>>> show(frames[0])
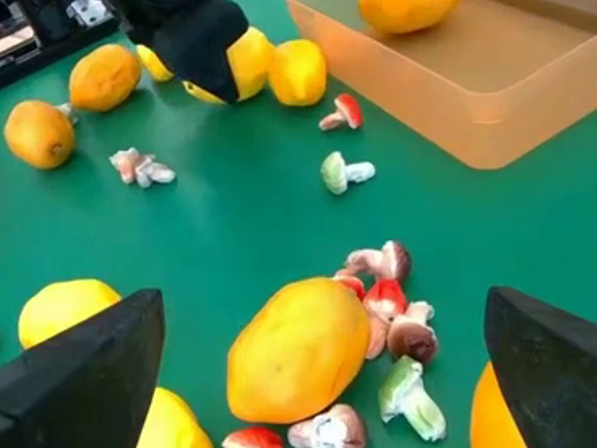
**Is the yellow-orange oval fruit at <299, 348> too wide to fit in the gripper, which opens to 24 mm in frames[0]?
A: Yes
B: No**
A

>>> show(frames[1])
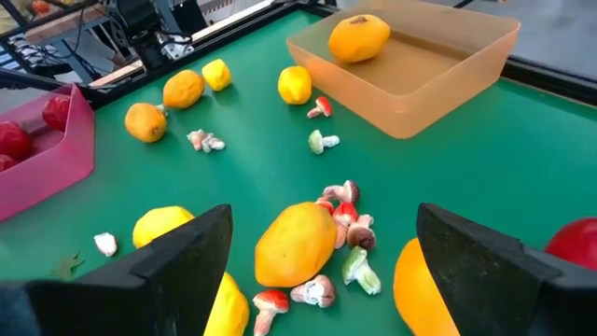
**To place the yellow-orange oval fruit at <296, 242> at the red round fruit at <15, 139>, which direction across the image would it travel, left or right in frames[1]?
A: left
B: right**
A

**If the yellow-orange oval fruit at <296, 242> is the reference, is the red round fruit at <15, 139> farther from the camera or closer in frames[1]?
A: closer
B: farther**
B

